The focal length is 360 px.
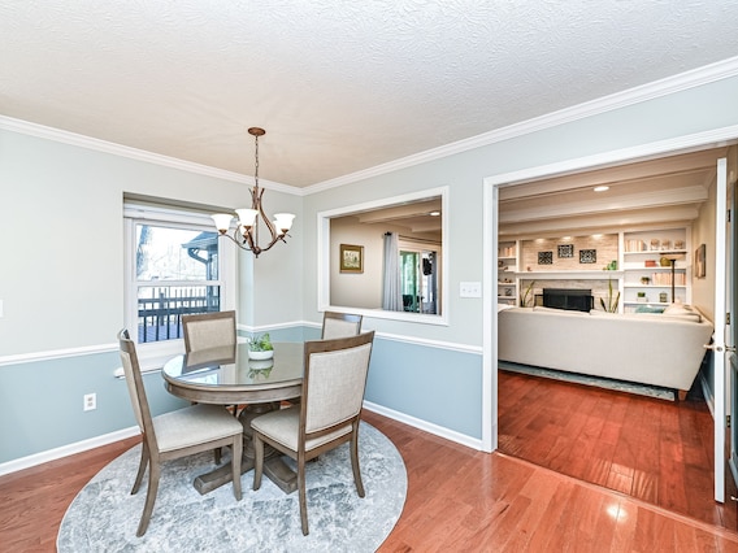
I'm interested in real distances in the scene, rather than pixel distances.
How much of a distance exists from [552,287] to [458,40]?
7.46 m

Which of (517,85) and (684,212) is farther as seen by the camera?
(684,212)

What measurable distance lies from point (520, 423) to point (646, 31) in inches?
116

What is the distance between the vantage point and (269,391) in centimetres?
202

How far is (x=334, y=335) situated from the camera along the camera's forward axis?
318 centimetres

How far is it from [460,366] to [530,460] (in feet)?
2.63

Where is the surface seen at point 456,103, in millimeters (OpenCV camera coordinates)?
(534, -1071, 2235)

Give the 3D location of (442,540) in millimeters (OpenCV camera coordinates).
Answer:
(366, 1341, 1831)

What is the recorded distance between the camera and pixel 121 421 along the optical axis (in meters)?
2.80

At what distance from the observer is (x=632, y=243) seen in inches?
278

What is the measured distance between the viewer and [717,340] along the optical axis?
6.95ft

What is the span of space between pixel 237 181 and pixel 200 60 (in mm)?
1973

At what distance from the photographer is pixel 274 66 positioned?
178 cm

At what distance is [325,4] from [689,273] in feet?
25.3

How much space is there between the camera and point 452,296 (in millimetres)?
2956

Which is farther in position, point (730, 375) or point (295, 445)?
point (730, 375)

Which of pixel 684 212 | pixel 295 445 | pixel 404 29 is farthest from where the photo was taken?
pixel 684 212

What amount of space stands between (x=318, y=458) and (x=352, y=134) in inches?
94.5

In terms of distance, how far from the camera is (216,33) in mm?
1525

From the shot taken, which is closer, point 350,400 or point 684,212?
point 350,400

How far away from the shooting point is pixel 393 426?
3.21 meters

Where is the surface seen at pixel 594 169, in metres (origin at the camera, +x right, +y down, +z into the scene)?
(1.44, -0.69, 2.37)

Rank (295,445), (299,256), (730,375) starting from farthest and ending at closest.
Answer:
1. (299,256)
2. (730,375)
3. (295,445)
